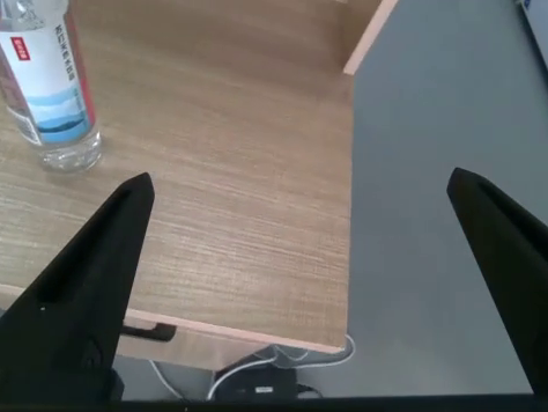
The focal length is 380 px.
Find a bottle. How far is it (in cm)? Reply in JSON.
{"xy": [22, 24], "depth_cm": 19.9}
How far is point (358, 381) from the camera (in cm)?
103.2
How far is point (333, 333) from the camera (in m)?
0.306
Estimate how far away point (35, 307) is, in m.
0.070
